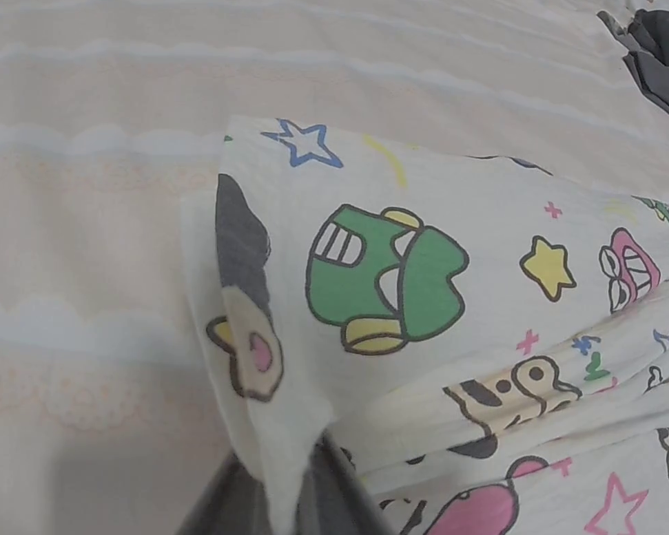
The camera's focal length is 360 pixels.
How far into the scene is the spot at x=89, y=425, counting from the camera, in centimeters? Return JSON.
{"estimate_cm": 7.3}
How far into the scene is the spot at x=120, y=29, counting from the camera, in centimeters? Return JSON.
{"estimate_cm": 15.8}
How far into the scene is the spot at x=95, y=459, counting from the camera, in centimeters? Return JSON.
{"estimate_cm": 6.9}
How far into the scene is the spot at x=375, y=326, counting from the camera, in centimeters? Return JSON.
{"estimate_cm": 9.4}
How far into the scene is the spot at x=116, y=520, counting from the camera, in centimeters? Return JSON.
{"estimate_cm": 6.4}
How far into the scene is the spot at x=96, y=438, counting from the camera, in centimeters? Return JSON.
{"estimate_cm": 7.2}
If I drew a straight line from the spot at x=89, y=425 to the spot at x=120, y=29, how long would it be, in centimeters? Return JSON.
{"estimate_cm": 20.9}
